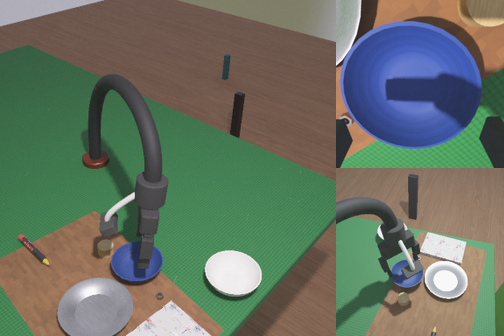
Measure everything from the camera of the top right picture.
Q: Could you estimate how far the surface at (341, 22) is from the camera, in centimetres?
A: It's about 11.3 centimetres away.
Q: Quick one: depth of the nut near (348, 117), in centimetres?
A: Roughly 16.1 centimetres from the viewpoint.
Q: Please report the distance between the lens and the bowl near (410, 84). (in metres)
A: Roughly 0.144 metres from the viewpoint.
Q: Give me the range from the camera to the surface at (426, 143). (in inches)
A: Close to 5.5 inches.
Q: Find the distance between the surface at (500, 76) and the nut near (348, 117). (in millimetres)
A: Approximately 191 millimetres.
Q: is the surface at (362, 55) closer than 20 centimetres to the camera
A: Yep
